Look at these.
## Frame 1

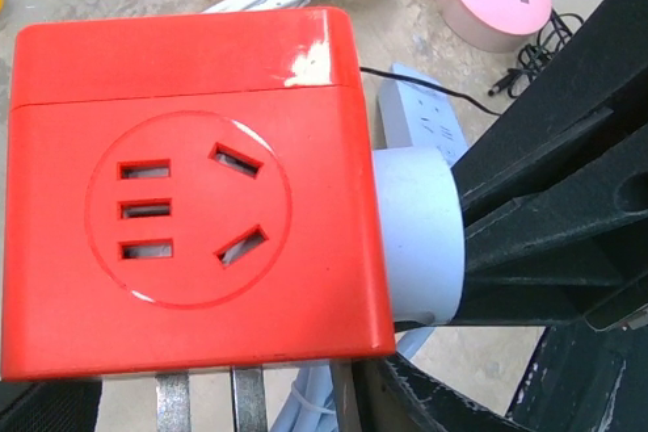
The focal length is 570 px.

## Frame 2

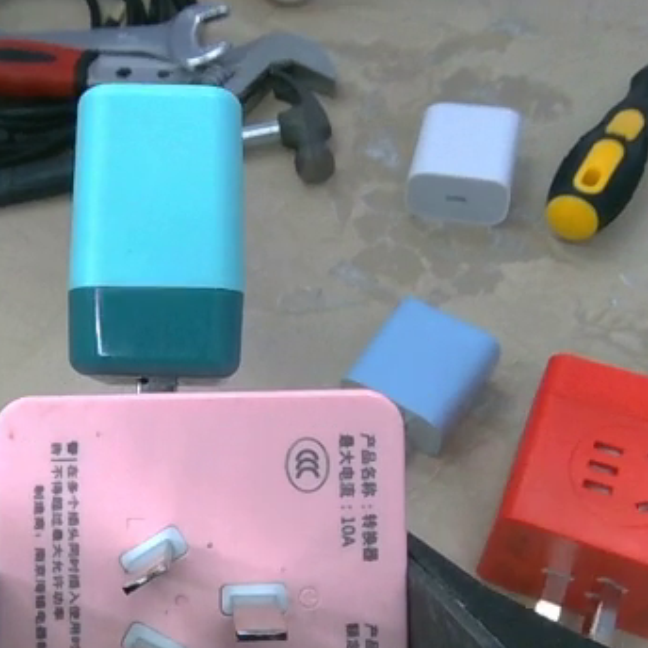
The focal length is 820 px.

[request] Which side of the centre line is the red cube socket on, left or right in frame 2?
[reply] right
